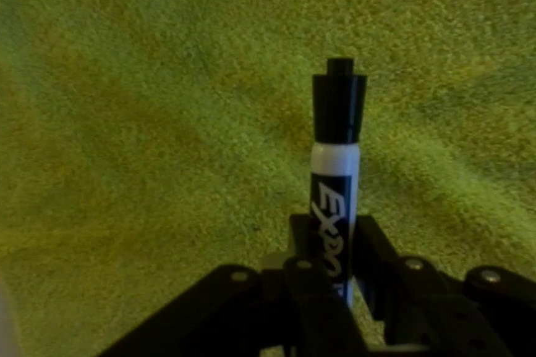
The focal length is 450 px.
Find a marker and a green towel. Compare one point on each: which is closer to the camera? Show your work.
Marker: pixel (338, 86), depth: about 14.5 cm
Green towel: pixel (115, 70), depth: about 22.2 cm
Comparison: 14.5 < 22.2
Answer: marker
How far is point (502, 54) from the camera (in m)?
0.188
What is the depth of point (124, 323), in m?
0.269
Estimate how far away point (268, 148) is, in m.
0.219
